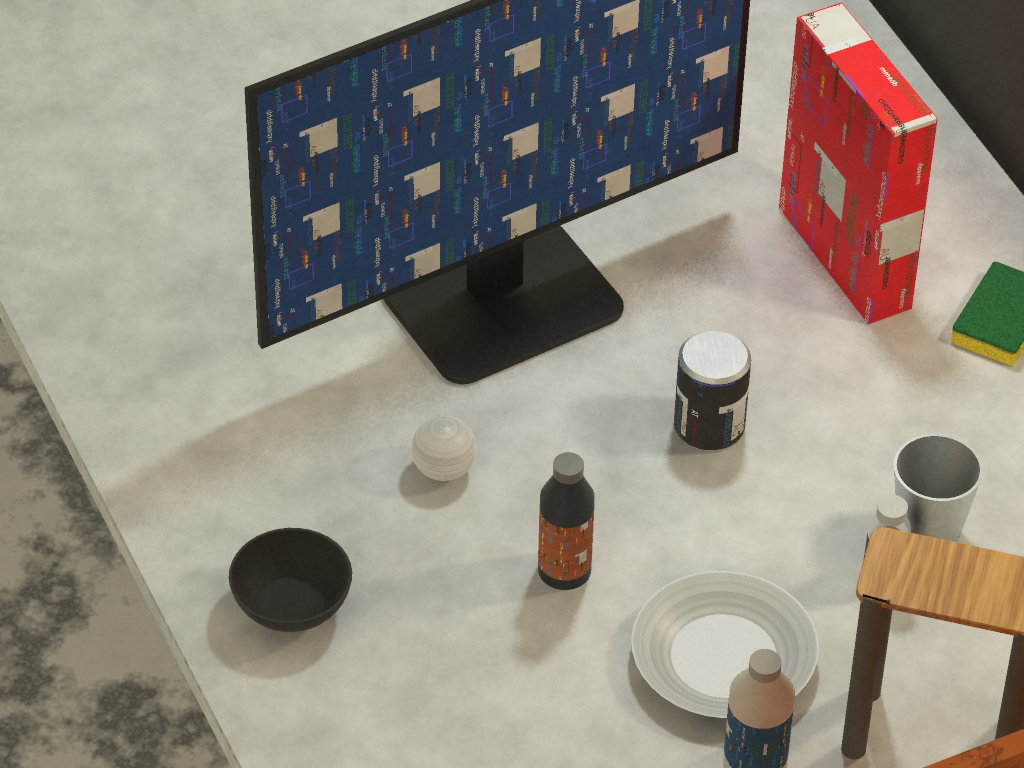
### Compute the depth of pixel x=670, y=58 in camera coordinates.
3.82 meters

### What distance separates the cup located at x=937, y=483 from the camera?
3.73 meters

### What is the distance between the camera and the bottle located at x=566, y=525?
3.61 meters

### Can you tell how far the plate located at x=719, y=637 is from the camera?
3.65 meters

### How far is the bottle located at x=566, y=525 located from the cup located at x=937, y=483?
0.40 meters

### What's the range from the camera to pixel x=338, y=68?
3.56 meters

